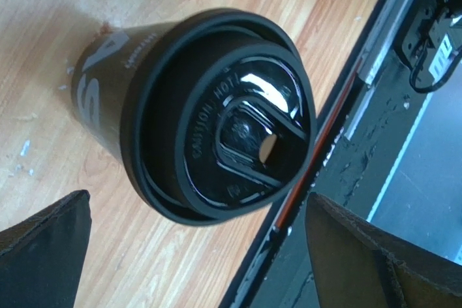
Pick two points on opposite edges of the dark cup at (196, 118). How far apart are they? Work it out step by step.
Actual span ≈ 7.9 cm
Endpoints: (174, 22), (220, 221)
Span in pixels = sqrt((220 - 174)^2 + (221 - 22)^2) = 204 px
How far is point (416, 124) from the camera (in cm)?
48.3
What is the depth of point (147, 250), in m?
0.296
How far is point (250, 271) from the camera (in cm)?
38.2
